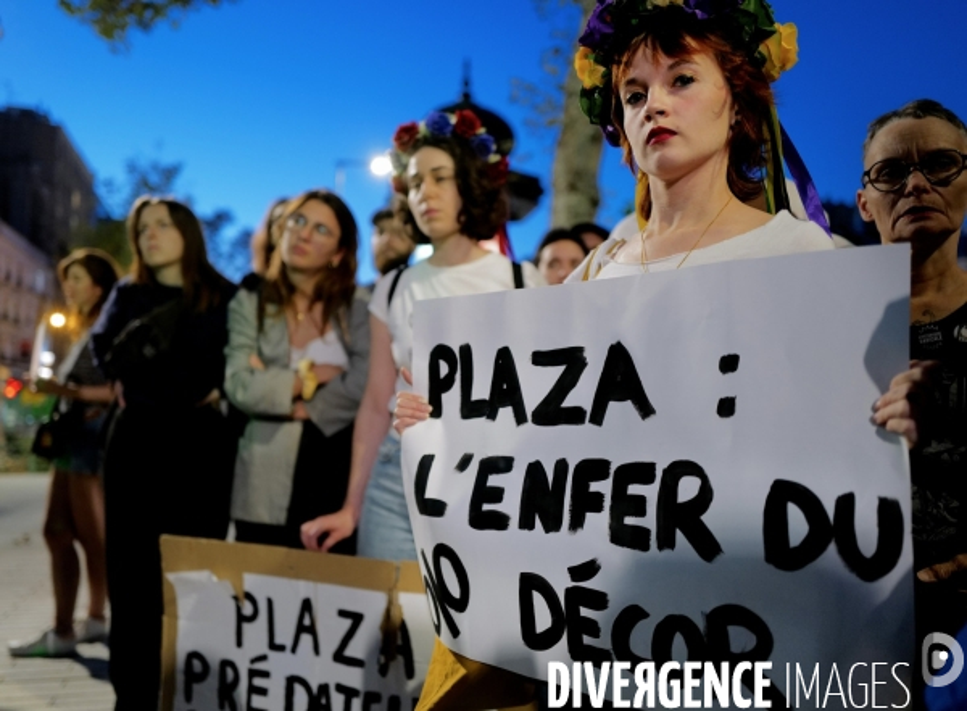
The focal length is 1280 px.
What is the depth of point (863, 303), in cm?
179.3
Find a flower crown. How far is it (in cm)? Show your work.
Pixel: (447, 131)
Edge pixels: (394, 142), (495, 144)
Size in pixels = √((495 − 394)² + (144 − 142)²) = 101 px
Physical size ≈ 21.9 cm
Depth = focal length × physical size ÷ size in pixels = 1280 × 21.9 ÷ 101 = 277.5 cm
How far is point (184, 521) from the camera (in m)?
3.125
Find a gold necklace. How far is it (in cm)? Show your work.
Pixel: (692, 245)
Edge pixels: (642, 265), (730, 200)
Size in pixels = √((730 − 642)² + (265 − 200)²) = 109 px
Physical size ≈ 17.2 cm
Depth = focal length × physical size ÷ size in pixels = 1280 × 17.2 ÷ 109 = 202.0 cm
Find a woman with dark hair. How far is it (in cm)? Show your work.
Pixel: (455, 266)
Edge pixels: (358, 550), (471, 112)
Size in pixels = √((471 − 358)² + (550 − 112)²) = 452 px
Physical size ≈ 95.8 cm
Depth = focal length × physical size ÷ size in pixels = 1280 × 95.8 ÷ 452 = 271.3 cm
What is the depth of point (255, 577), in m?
2.713
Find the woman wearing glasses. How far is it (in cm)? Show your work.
Pixel: (297, 374)
Edge pixels: (281, 542), (316, 191)
Size in pixels = √((316 − 281)² + (542 − 191)²) = 353 px
Physical size ≈ 83.7 cm
Depth = focal length × physical size ÷ size in pixels = 1280 × 83.7 ÷ 353 = 303.5 cm
